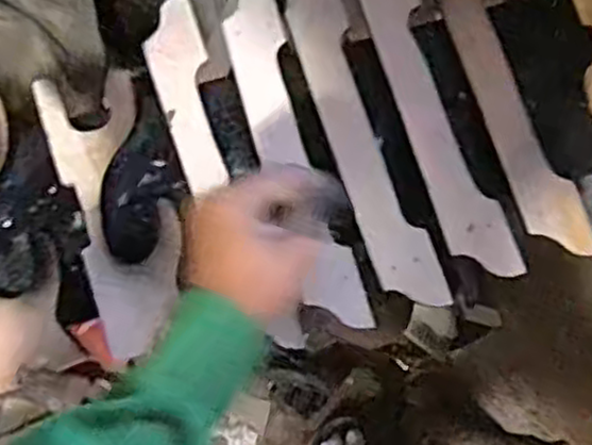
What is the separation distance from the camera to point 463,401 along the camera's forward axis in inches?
51.98

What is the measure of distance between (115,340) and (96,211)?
0.099m

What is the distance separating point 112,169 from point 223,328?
253mm

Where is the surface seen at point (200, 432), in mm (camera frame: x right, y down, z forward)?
(-48, 107, 414)

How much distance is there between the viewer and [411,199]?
60.0 centimetres

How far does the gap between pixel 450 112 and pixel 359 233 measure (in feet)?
0.409

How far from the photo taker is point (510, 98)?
0.615 metres

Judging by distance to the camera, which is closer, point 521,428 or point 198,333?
point 198,333

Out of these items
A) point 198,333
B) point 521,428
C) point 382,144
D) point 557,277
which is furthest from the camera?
point 521,428

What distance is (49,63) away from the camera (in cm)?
123.5

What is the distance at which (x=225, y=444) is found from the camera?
132.8 cm

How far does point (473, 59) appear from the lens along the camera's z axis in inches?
24.47

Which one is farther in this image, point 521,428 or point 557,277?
point 521,428

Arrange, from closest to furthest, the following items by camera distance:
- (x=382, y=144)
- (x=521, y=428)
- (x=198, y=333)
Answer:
(x=198, y=333)
(x=382, y=144)
(x=521, y=428)

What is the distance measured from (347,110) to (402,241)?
11.3 centimetres

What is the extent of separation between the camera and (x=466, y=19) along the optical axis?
2.047 feet

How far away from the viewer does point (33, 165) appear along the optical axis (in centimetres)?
62.4

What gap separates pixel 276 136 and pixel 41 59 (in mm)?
754

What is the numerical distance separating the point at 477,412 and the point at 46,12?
3.121ft

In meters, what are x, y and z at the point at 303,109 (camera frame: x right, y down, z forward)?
(0.006, -0.090, 0.619)

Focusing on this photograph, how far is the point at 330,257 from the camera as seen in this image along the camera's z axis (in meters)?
0.602

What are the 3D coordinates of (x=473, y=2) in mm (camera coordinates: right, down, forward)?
(145, -180, 623)

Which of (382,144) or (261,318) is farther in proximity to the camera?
(382,144)
